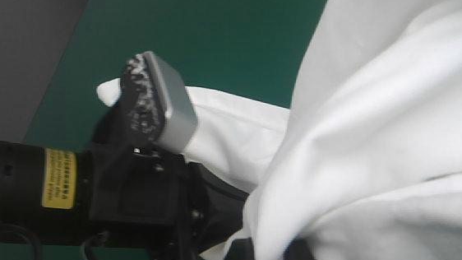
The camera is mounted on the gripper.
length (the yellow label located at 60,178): 3.3 centimetres.
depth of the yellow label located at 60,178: 22.1 centimetres.
